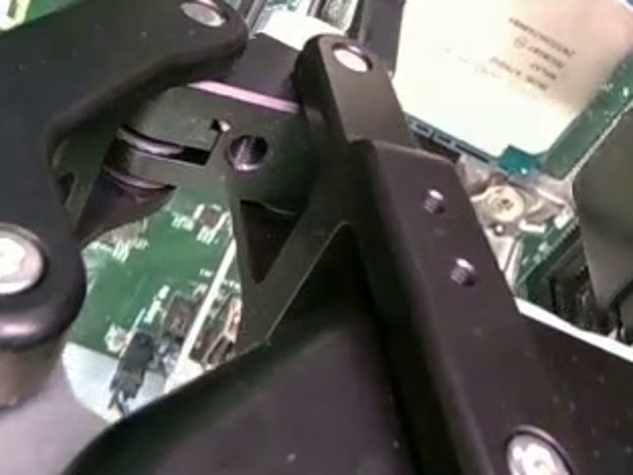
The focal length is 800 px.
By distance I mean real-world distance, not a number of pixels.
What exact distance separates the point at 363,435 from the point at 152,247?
0.15m

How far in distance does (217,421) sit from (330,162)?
1.59 inches

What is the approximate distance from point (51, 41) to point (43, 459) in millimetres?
46

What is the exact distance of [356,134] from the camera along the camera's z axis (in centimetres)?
9.5

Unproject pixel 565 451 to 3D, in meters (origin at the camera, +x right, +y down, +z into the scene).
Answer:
(0.020, 0.018, 0.066)

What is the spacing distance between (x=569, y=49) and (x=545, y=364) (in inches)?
3.61

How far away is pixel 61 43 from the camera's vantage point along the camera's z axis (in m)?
0.09

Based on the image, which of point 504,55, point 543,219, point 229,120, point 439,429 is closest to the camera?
point 439,429

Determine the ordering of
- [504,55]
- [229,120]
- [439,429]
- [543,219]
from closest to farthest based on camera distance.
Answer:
[439,429] < [229,120] < [504,55] < [543,219]

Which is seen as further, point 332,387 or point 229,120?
point 229,120

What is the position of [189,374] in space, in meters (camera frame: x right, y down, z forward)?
(-0.035, 0.038, 0.240)

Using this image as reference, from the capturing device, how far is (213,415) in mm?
65

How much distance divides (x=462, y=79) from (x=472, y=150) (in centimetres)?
1.9

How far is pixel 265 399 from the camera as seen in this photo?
68mm

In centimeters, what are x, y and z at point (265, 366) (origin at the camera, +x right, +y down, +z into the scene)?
(-0.4, 1.1, 7.1)

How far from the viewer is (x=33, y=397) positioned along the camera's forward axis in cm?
7.0

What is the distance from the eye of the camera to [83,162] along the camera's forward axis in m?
0.09

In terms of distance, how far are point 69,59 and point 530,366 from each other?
0.190ft

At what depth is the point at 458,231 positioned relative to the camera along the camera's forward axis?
0.274ft

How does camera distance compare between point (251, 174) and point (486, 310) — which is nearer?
point (486, 310)

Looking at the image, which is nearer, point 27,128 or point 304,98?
point 27,128

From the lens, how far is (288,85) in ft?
0.37

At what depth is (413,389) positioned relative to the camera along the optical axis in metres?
0.07
